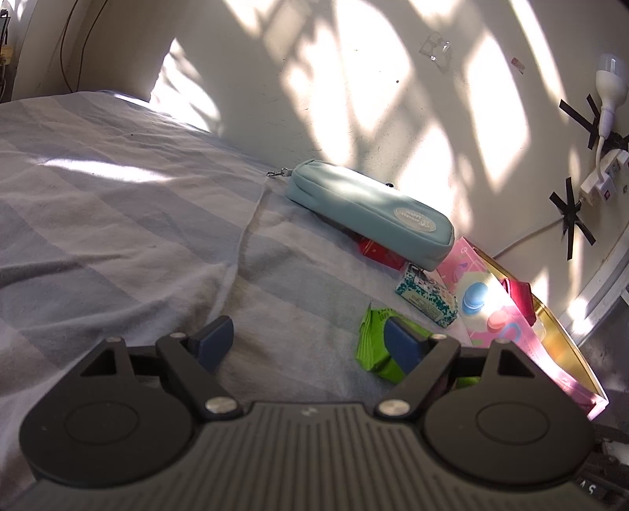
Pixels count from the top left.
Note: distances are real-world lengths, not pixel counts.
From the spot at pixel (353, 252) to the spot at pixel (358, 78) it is two hundred sixty-nine millimetres.
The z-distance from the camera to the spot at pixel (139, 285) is one hundred forty-six millimetres.
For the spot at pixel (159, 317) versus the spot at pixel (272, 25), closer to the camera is the spot at pixel (159, 317).
